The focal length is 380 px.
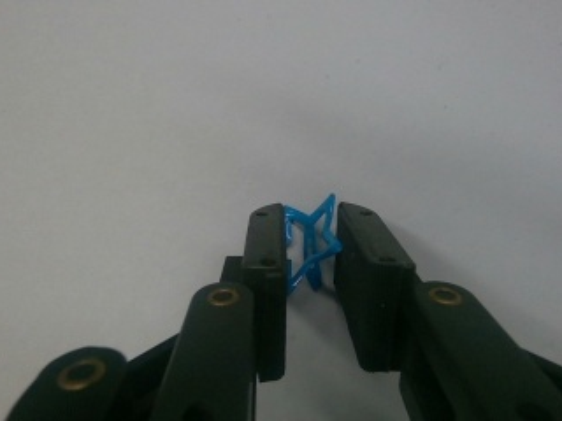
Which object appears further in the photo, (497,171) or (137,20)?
(137,20)

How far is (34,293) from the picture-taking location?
0.123 meters

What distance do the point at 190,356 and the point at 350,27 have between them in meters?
0.137

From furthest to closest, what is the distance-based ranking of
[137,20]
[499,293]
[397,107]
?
[137,20] → [397,107] → [499,293]

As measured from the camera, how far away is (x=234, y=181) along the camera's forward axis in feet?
0.425

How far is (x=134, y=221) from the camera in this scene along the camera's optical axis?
0.420 feet

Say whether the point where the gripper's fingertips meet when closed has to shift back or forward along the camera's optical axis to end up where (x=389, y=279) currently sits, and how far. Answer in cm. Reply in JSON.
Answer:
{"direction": "back", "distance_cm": 4.3}

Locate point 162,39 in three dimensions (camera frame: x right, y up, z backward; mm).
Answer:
(-49, 70, -154)

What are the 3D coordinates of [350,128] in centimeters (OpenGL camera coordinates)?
(2.4, 2.8, -13.2)

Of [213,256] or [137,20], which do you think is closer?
[213,256]

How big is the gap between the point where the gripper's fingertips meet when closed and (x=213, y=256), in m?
0.029

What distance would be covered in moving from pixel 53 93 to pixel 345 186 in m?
0.122

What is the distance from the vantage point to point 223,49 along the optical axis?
0.149 metres

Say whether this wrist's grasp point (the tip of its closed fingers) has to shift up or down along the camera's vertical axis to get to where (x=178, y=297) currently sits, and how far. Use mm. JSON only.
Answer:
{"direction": "down", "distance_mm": 21}

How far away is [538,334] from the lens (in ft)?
0.345

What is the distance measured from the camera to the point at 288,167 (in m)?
0.129

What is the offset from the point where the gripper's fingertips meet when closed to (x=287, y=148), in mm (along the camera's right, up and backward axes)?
(-3, 28, -19)

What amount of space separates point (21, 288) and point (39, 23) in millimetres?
119

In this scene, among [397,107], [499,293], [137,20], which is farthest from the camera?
[137,20]

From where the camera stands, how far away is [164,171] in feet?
0.438

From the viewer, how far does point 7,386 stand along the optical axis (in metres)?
0.115

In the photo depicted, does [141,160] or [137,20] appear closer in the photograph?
[141,160]

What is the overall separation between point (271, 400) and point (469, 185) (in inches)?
3.46

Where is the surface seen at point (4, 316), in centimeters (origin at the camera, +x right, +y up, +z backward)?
(-9.1, -3.5, -12.2)

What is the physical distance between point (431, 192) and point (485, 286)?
0.104 feet

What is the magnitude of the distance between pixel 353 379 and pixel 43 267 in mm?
106

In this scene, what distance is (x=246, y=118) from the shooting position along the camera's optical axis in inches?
5.40
